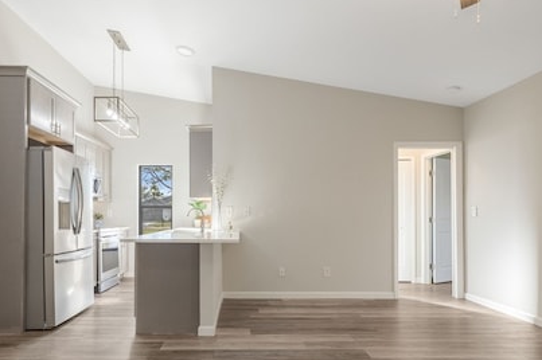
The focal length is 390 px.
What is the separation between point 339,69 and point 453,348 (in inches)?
125

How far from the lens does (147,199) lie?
6.98 meters

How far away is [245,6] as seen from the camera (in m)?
3.66

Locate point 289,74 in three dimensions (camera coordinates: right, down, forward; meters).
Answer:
(0.21, -1.33, 5.21)

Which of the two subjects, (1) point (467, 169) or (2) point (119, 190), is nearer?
(1) point (467, 169)

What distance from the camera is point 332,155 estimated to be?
17.5 feet

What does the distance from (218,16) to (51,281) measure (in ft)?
9.85

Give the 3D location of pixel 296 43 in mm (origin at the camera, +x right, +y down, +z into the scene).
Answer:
(244, -1414, 4319)

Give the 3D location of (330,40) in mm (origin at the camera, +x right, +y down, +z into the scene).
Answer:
(569, -1378, 4167)

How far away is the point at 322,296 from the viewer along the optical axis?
513cm

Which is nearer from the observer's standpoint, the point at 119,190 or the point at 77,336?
the point at 77,336

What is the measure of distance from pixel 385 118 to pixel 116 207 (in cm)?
468

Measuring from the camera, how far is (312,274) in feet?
16.9

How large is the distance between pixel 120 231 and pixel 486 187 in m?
5.29

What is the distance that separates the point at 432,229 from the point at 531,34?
355 cm

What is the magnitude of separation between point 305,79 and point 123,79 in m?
3.16

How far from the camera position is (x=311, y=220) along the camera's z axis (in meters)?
5.22

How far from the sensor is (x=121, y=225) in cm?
688

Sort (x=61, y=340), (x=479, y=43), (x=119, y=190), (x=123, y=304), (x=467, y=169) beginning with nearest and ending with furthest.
(x=61, y=340) < (x=479, y=43) < (x=123, y=304) < (x=467, y=169) < (x=119, y=190)

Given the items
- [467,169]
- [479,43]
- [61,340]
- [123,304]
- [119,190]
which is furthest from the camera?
[119,190]

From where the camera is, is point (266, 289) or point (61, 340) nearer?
point (61, 340)

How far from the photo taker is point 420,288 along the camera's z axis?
6084 millimetres

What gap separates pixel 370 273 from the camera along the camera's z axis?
5235 mm
